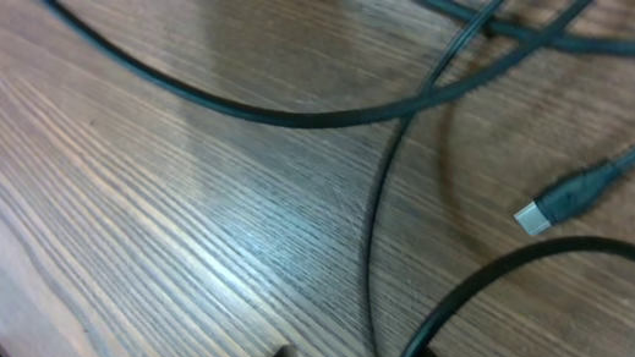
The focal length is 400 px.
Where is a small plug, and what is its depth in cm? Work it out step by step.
Position in the image: (570, 196)
Edge pixels: (559, 178), (578, 216)
Size in the image = √((578 − 559)² + (216 − 178)²) = 42 px
True size ≈ 1.2 cm
Distance = focal length × true size ÷ size in the image = 400 × 1.2 ÷ 42 = 11.4 cm
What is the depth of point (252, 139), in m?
0.166
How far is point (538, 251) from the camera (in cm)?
11.8
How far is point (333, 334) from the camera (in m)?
0.159
